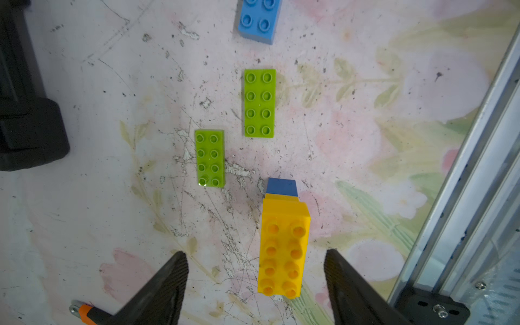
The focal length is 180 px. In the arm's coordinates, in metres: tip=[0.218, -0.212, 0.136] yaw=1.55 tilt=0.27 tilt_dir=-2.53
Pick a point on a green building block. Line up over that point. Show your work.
Green building block: pixel (259, 79)
Spot straight below the gripper: (262, 229)
Error right in the picture ≈ -0.015 m
Error up in the picture ≈ 0.099 m
Picture right, in the arm's axes = (cos(yaw), sin(yaw)) = (cos(1.55), sin(1.55)) = (0.021, 1.000)
Picture up, in the arm's axes = (-sin(yaw), cos(yaw)) = (-1.000, 0.021)
Move = error right × picture right + error up × picture up = -0.015 × (0.021, 1.000) + 0.099 × (-1.000, 0.021) = (-0.099, -0.013) m
Target = tip + move = (0.218, -0.212) + (-0.099, -0.013) = (0.119, -0.225) m
Distance to move = √((-0.099)² + (-0.013)²) = 0.100 m
Lined up to begin with (within 0.02 m)? 0.100 ≥ 0.02, so no
